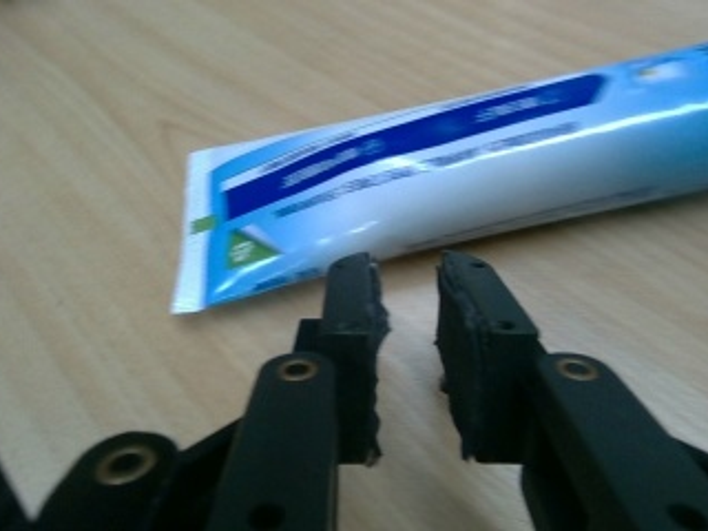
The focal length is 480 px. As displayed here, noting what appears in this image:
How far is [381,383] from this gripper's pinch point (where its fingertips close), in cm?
2.9

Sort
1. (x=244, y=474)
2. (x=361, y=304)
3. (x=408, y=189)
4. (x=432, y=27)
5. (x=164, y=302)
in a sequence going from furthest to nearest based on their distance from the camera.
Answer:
(x=432, y=27) → (x=164, y=302) → (x=408, y=189) → (x=361, y=304) → (x=244, y=474)

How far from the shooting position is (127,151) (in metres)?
0.181

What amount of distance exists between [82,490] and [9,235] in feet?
0.500

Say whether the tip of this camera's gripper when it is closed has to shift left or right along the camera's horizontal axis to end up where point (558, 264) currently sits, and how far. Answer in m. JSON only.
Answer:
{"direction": "right", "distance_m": 0.047}

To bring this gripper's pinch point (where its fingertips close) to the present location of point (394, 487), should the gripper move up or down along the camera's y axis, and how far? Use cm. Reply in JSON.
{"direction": "down", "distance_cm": 4.7}

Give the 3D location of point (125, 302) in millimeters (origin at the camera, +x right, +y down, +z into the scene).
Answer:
(-71, 11, 150)

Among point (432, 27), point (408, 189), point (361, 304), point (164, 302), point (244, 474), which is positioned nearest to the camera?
point (244, 474)

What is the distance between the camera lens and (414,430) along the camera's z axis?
120 millimetres

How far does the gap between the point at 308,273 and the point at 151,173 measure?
8.2 cm

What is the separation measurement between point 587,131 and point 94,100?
0.186m

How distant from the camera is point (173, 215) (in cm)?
16.3

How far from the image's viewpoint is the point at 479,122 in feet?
0.410

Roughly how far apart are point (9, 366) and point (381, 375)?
11.2 centimetres

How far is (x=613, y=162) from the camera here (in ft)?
0.385

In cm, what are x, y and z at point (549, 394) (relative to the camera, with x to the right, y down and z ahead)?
(2.7, 1.8, 6.5)

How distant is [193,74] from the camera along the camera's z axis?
0.643 feet

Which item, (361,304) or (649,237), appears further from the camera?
(649,237)

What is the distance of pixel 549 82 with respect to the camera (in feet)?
0.413

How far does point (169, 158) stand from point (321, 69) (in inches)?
2.64

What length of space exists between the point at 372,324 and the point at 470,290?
1.9cm

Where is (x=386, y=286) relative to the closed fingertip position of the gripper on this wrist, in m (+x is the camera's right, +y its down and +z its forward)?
(-0.002, 0.000, 0.028)

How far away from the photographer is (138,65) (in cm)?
20.4

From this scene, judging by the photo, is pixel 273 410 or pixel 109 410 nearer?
pixel 273 410

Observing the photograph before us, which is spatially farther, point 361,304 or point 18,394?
point 18,394

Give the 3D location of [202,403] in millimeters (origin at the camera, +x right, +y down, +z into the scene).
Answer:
(-41, 38, 131)

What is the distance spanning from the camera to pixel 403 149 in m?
0.128
